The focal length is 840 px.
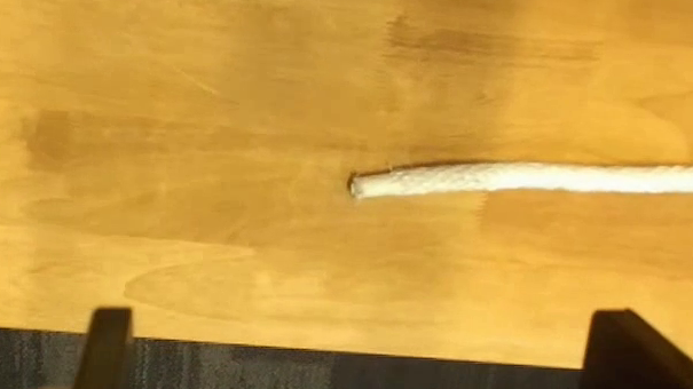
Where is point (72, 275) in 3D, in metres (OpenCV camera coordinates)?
(-0.174, 0.051, 0.514)

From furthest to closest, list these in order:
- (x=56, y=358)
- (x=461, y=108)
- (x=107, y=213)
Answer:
(x=56, y=358), (x=461, y=108), (x=107, y=213)

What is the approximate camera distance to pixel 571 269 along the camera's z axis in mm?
595

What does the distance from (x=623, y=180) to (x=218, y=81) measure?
0.870 ft

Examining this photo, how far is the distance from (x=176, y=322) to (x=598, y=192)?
28.7 cm

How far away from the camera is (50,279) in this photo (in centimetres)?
51.2

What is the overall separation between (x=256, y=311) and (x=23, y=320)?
152mm

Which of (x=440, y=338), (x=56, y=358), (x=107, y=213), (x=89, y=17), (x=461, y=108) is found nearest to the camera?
(x=89, y=17)

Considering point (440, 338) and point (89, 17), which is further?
point (440, 338)

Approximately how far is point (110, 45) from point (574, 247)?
330 millimetres

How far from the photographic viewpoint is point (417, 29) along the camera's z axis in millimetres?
522

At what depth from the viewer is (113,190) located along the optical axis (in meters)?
0.51

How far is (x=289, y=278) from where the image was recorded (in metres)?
0.55

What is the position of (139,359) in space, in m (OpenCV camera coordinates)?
(-0.334, 0.267, 1.313)

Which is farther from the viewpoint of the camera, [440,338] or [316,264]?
[440,338]

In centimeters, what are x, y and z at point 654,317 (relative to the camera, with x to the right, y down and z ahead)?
(21.0, 8.7, 62.2)

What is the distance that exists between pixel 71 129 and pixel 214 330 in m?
0.16

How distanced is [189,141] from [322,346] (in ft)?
0.55

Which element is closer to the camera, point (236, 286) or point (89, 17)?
point (89, 17)

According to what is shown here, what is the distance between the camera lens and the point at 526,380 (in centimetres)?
148.2

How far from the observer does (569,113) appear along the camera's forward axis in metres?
0.56

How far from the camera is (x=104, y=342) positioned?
0.437 ft

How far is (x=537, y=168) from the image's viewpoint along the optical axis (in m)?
0.56
